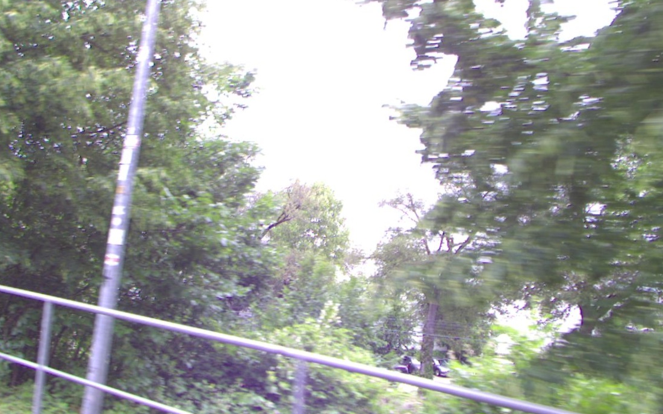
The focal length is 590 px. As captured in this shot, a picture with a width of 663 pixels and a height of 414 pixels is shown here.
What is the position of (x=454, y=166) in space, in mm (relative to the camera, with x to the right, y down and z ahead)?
(845, -258, 4219)

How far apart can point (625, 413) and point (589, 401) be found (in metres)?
0.29

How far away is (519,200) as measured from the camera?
3.48 meters

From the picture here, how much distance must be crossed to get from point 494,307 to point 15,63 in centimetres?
421

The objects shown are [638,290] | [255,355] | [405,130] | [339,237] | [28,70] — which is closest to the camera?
[638,290]

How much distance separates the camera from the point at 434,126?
12.2ft

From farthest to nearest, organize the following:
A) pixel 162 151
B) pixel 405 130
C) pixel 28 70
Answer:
pixel 162 151 → pixel 28 70 → pixel 405 130

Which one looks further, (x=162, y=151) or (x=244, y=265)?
(x=244, y=265)

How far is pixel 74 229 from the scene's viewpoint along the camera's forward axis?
649 centimetres

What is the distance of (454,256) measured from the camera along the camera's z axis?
3330 millimetres

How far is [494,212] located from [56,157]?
4.09m

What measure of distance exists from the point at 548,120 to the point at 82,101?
367 cm

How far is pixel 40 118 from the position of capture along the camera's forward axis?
4.86 m

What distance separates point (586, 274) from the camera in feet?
9.80

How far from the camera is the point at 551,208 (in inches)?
128

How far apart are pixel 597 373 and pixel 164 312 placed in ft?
23.4

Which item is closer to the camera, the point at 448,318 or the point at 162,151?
the point at 448,318

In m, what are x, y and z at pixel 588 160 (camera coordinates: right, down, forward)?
(1.08, -0.18, 2.60)

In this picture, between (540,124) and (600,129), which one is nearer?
(600,129)

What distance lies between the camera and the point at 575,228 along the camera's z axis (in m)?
3.45

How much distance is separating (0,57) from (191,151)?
4355 millimetres

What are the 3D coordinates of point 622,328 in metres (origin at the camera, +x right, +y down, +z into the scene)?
(1.47, 0.60, 3.05)

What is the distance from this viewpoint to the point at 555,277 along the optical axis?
320 cm
